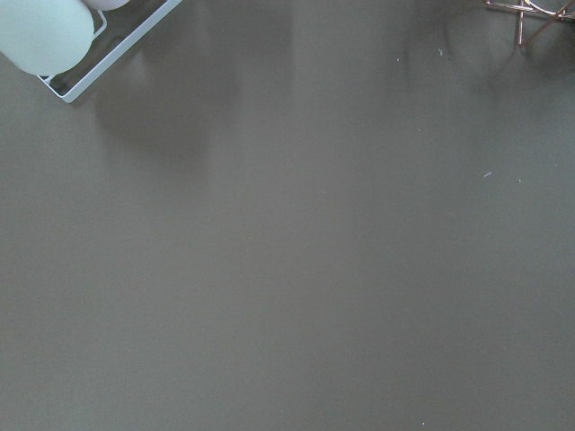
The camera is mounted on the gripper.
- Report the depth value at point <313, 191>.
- 40.4 cm.
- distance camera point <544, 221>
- 40.8 cm.
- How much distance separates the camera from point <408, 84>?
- 41.9 cm.
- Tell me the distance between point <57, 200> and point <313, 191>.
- 24.3 cm.
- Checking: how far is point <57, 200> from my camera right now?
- 39.6 cm.
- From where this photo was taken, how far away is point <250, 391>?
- 38.2 cm.
